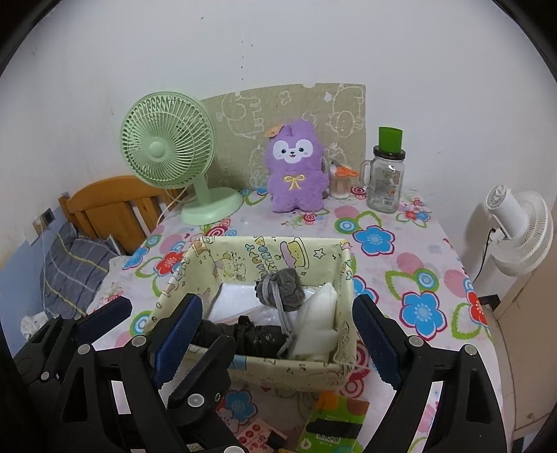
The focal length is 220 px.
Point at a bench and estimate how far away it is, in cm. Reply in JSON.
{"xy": [411, 264], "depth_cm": 31.5}
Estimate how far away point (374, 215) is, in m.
0.441
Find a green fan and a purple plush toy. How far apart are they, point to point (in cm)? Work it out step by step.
Green fan: at (166, 156), depth ≈ 34.8 cm
Purple plush toy: at (296, 170), depth ≈ 44.5 cm
Difference across the image ≈ 25.1 cm
Depth difference = 44.5 − 34.8 = 9.7 cm
Total distance = √(difference across the image² + depth difference²) = √(25.1² + 9.7²) = 26.9 cm
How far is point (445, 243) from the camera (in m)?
0.337
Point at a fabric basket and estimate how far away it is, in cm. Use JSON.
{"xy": [272, 369], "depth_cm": 14.0}
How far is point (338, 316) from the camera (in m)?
0.189
